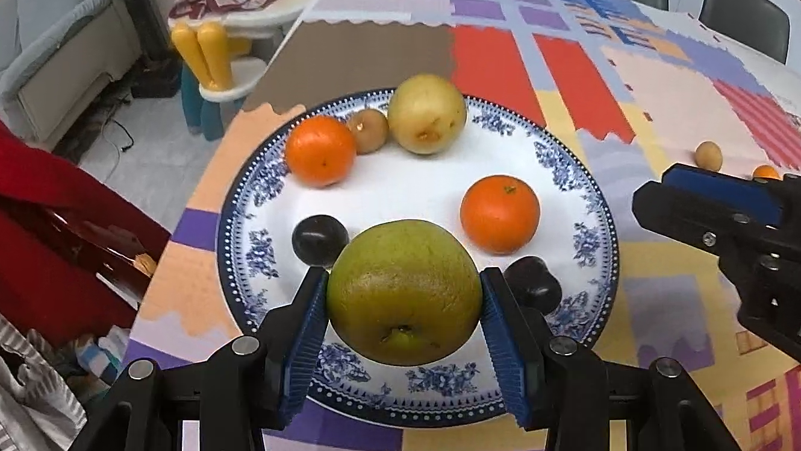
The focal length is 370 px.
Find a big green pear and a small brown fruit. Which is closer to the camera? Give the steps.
Big green pear: pixel (405, 293), depth ≈ 9.5 cm
Small brown fruit: pixel (367, 131), depth ≈ 22.0 cm
Depths: 9.5 < 22.0
Closer to the camera: big green pear
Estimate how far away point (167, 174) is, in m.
1.191
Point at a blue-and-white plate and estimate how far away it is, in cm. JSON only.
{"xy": [586, 188], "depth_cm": 20.7}
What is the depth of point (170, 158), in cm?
124.7
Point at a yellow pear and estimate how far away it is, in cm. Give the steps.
Pixel: (427, 123)
Endpoints: (427, 74), (427, 155)
Size in pixels = 155 - 74 = 81 px
Actual size ≈ 4.8 cm
Distance from the camera = focal length · actual size / size in pixels = 370 · 4.8 / 81 = 21.9 cm
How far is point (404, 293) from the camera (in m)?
0.095
